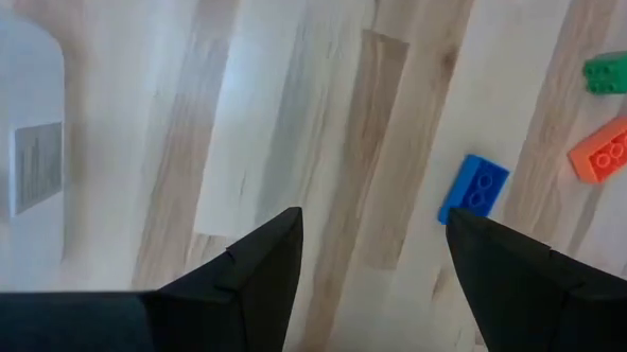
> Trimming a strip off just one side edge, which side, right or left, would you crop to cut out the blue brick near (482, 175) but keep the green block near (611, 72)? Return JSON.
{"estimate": "left"}
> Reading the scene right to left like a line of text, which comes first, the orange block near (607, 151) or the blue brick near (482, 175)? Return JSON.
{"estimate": "the orange block"}
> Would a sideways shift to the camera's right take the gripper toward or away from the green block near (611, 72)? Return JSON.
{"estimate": "toward"}
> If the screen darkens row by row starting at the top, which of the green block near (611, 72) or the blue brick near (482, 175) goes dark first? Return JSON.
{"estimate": "the green block"}
